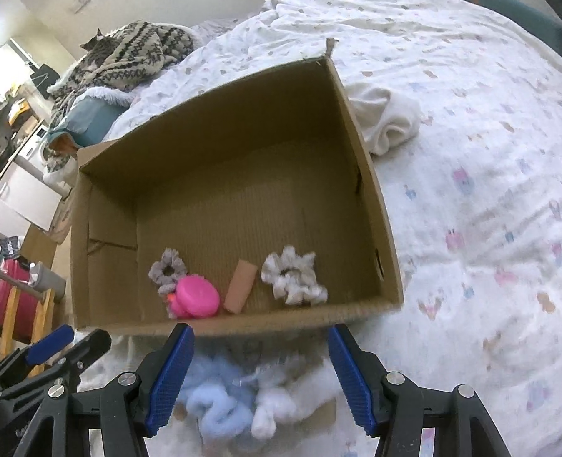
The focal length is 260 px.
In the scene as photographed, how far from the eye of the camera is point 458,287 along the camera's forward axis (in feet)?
0.60

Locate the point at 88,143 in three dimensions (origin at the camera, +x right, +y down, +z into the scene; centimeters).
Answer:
(-44.4, -22.1, 45.9)

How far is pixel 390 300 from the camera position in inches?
5.48

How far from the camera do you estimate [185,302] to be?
21.5 cm

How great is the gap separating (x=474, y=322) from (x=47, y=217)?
118.86 inches

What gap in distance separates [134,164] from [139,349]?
21.1 centimetres

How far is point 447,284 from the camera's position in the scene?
0.619 feet

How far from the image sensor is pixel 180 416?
0.19 metres

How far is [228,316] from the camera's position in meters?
0.23

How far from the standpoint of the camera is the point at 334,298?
215mm

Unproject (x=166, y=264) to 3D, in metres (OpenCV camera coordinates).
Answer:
(-0.126, 0.037, 0.261)

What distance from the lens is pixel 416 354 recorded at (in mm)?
154

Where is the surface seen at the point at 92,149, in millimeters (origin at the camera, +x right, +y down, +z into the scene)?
(-233, -111, 250)

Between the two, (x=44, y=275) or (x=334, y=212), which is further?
(x=44, y=275)

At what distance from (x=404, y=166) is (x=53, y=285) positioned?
5.902ft

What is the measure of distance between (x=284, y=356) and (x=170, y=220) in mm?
204

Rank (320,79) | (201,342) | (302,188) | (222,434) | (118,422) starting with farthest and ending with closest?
(302,188)
(201,342)
(320,79)
(222,434)
(118,422)

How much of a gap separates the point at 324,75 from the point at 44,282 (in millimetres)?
1741

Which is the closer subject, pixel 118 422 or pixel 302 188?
pixel 118 422

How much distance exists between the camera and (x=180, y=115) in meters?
0.20

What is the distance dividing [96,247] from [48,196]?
109.24 inches

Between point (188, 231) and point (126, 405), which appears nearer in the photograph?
point (126, 405)

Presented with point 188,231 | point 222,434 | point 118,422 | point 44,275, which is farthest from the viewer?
point 44,275
